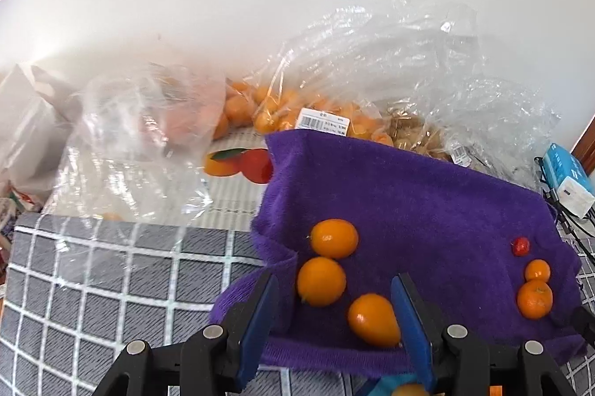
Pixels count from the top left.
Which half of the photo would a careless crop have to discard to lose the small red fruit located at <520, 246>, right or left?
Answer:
Right.
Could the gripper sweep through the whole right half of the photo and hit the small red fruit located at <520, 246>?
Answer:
Yes.
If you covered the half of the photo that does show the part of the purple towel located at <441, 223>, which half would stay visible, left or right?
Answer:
Left.
